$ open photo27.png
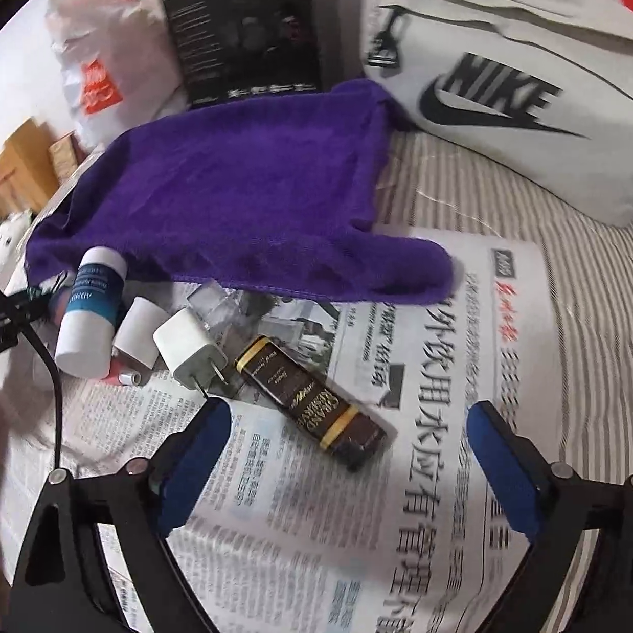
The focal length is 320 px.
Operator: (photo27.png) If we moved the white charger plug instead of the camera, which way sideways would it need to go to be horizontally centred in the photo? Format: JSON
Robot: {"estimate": "right"}
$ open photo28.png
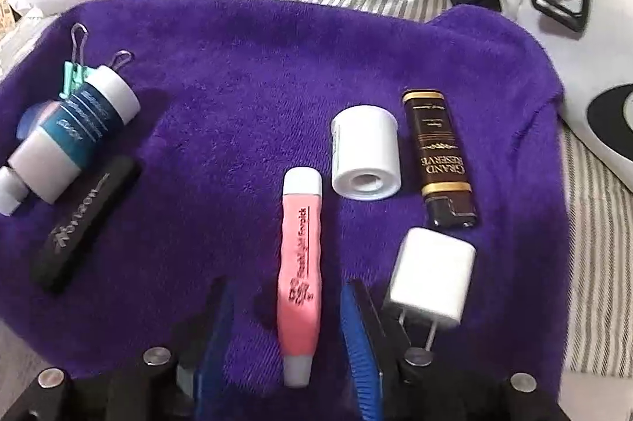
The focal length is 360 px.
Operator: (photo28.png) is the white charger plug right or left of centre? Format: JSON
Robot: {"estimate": "right"}
